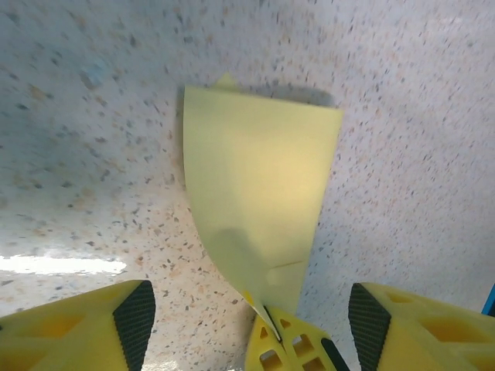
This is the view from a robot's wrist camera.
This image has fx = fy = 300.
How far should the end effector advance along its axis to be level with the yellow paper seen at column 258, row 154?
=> around 7.5 centimeters
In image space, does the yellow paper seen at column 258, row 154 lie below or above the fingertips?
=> above
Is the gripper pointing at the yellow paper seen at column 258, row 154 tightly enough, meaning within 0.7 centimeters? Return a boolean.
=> false
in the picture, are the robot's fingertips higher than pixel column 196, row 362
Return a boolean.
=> true
